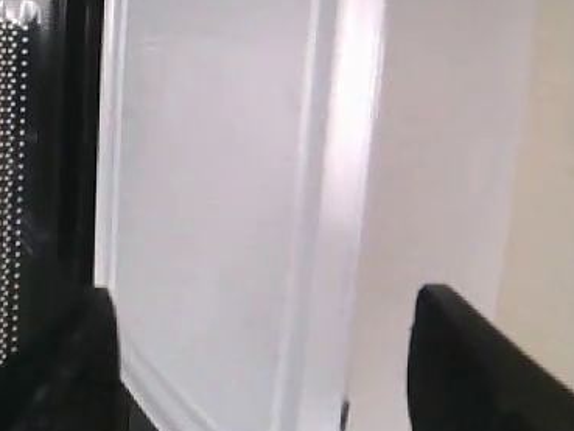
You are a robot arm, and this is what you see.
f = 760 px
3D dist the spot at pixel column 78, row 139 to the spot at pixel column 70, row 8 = 48 mm
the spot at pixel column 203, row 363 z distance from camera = 215 mm
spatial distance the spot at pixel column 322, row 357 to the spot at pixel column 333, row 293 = 15 mm
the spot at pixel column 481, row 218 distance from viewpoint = 204 mm
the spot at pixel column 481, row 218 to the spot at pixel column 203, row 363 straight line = 84 mm
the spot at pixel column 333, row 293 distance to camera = 168 mm
